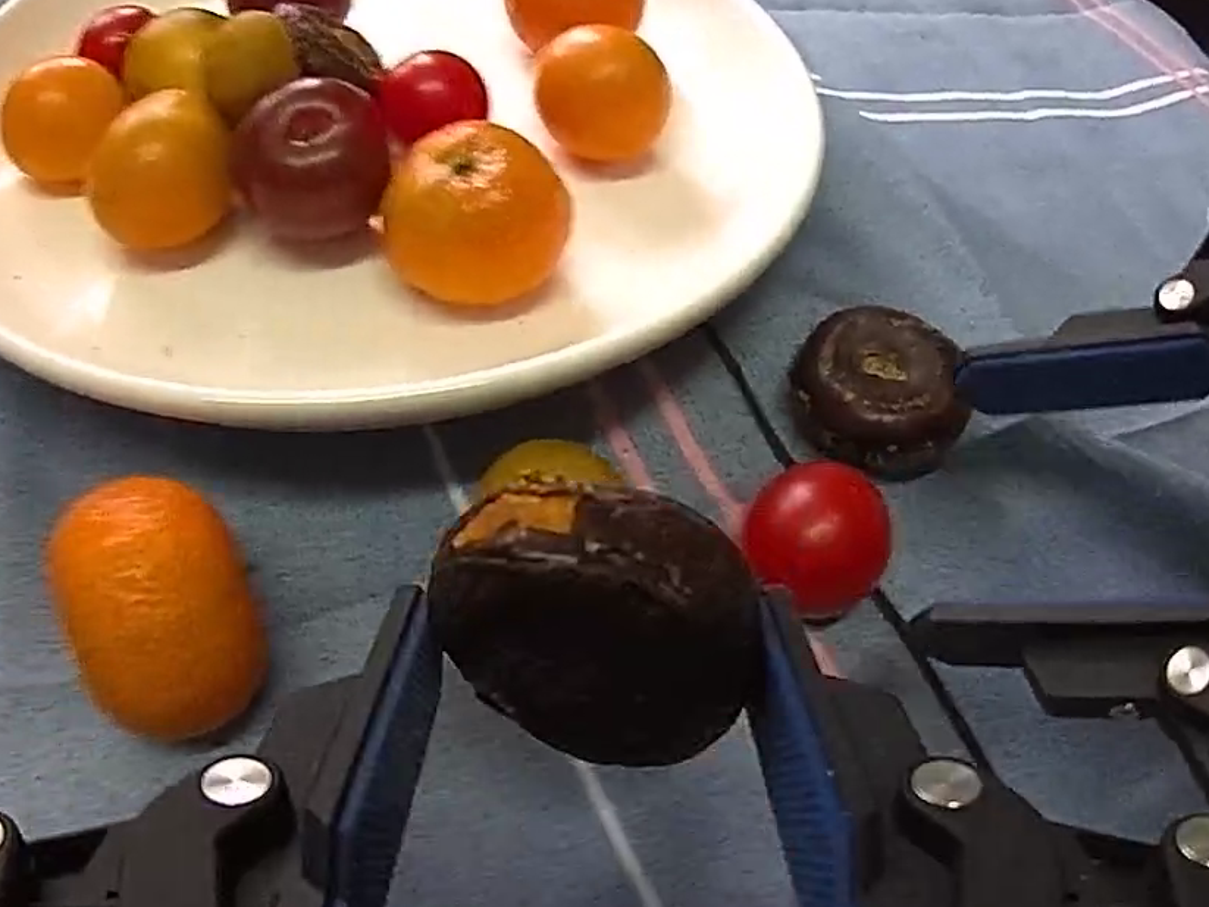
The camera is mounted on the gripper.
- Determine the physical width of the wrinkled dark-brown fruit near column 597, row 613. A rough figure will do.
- Approx. 4cm.
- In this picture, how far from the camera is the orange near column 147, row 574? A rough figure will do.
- Approx. 12cm.
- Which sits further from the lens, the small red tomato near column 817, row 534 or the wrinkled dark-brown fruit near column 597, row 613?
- The small red tomato.
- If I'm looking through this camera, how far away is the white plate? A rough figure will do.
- Approx. 19cm.
